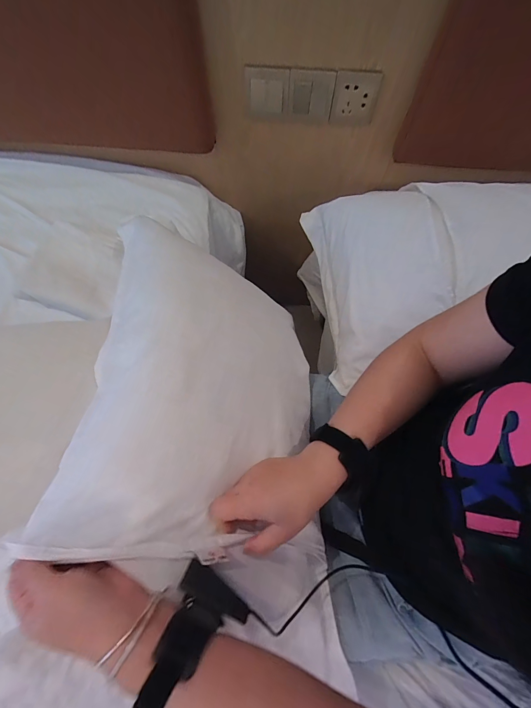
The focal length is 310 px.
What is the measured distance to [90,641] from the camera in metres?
0.256

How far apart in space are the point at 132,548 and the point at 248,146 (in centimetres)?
80.2

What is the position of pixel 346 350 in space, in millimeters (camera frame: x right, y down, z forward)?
(143, -7, 558)

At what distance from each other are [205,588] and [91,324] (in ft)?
1.313

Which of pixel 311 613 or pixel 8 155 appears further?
pixel 8 155

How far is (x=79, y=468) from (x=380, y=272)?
51.1 centimetres

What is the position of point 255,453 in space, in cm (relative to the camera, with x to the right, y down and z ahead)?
(-1.3, 12.9, 40.9)

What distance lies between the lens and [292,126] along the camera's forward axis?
0.690 m

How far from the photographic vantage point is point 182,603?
293 mm

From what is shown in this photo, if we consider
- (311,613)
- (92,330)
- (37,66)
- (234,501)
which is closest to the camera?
(234,501)

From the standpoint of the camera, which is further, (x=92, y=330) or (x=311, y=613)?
(x=92, y=330)

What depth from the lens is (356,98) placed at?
0.632 m

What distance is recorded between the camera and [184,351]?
41.6 cm

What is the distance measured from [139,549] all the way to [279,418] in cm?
22.5

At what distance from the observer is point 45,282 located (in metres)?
0.648

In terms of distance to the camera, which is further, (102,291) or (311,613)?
(102,291)

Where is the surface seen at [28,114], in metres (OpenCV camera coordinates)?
(-0.605, -0.611, 0.803)

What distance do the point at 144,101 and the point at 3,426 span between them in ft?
2.443

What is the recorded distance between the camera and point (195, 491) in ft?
1.174

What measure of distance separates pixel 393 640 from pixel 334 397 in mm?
332

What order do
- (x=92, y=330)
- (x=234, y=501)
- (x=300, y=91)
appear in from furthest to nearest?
(x=300, y=91)
(x=92, y=330)
(x=234, y=501)

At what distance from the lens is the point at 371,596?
426 mm

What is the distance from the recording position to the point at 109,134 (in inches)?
32.61
